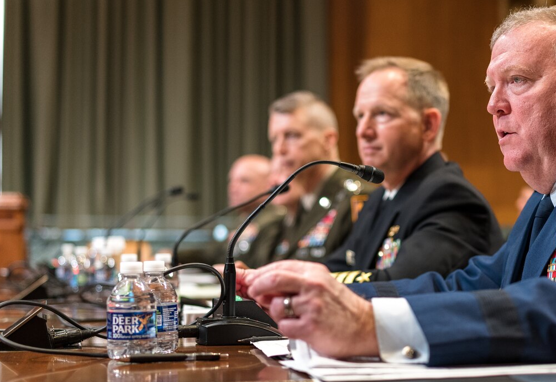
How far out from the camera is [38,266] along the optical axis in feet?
12.7

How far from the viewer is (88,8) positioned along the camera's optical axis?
22.3 feet

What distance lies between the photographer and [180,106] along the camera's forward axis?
6825 mm

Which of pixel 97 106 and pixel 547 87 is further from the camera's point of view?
pixel 97 106

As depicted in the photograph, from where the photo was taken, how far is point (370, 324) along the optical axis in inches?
42.5

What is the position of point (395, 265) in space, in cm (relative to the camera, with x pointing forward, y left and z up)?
(233, -29, -18)

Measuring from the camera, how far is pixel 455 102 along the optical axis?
6600 mm

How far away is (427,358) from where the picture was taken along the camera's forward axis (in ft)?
3.43

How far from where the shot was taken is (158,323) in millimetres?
1433

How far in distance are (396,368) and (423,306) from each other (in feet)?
0.25

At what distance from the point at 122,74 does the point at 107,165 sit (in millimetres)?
647

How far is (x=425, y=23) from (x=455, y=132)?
0.78 meters

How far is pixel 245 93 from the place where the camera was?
6867 millimetres

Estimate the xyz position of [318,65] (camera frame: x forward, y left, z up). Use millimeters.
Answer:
(6884, -292, 898)

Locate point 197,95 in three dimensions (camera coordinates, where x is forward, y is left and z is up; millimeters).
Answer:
(6901, 572, 675)

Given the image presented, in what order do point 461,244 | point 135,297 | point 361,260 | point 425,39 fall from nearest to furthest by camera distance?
point 135,297 → point 461,244 → point 361,260 → point 425,39

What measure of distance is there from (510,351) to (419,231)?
1.44m

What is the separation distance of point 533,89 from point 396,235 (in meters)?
1.18

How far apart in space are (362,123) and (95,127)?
4.15 meters

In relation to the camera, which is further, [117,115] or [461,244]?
[117,115]

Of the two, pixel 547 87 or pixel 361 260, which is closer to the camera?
pixel 547 87

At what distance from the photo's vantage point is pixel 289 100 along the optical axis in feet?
14.1

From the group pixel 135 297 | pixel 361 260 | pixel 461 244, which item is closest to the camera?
pixel 135 297
